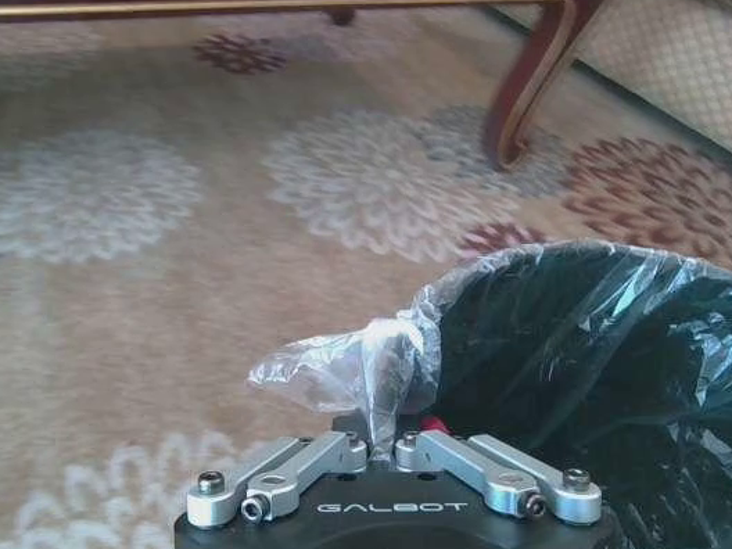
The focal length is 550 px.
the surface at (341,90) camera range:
119 centimeters
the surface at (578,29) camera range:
89 centimeters
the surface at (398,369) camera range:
18 centimeters
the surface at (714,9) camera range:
114 centimeters
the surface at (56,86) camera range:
102 centimeters
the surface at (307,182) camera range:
93 centimeters
